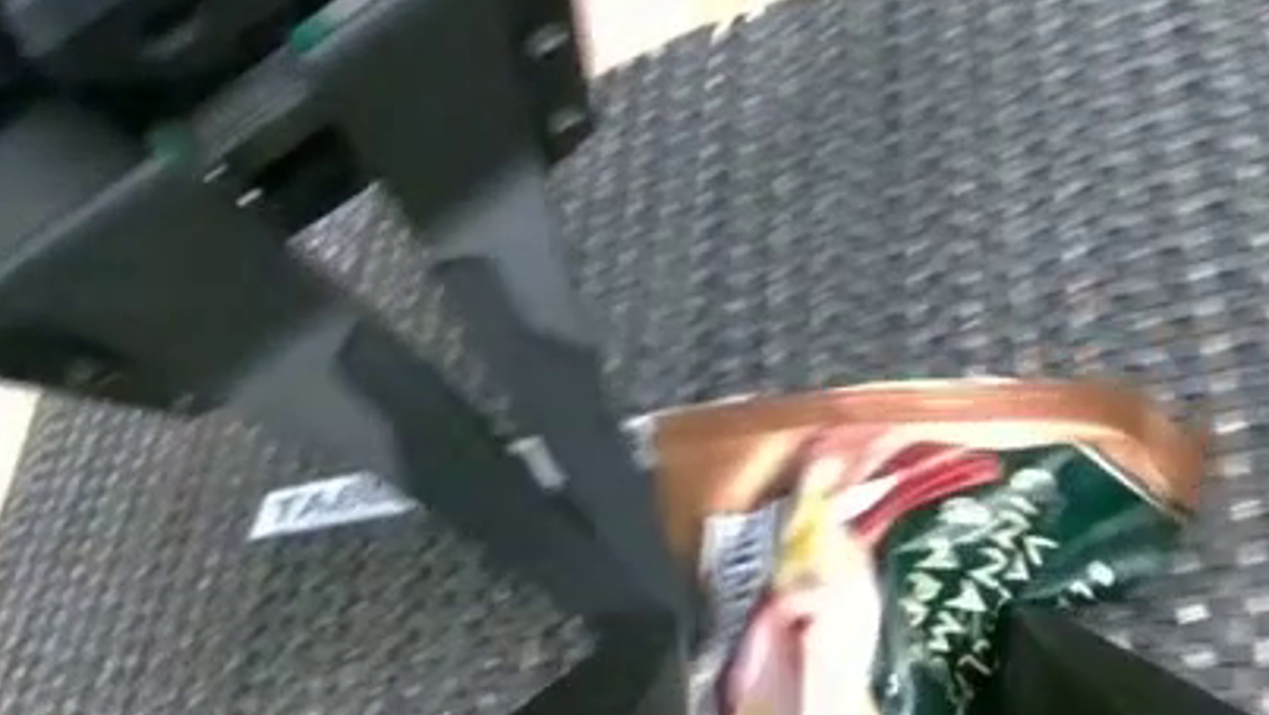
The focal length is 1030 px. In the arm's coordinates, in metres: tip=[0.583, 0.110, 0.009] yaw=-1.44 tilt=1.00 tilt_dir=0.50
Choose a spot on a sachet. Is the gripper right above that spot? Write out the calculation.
Sachet: at (905, 615)
Where the gripper would land: (879, 658)
Gap right in the image: about 0.003 m
Gap up in the image: about 0.005 m
Image right, in the arm's axes = (cos(yaw), sin(yaw)) = (cos(-1.44), sin(-1.44)) = (0.130, -0.991)
Image up, in the arm's axes = (-sin(yaw), cos(yaw)) = (0.991, 0.130)
Move = gap right * image right + gap up * image up = 0.003 * (0.130, -0.991) + 0.005 * (0.991, 0.130) = (0.005, -0.002) m
Target = tip + move = (0.583, 0.110) + (0.005, -0.002) = (0.588, 0.108) m
Distance to move = sqrt(0.005^2 + (-0.002)^2) = 0.005 m
Lined up (within 0.02 m)? 0.005 < 0.02, so yes
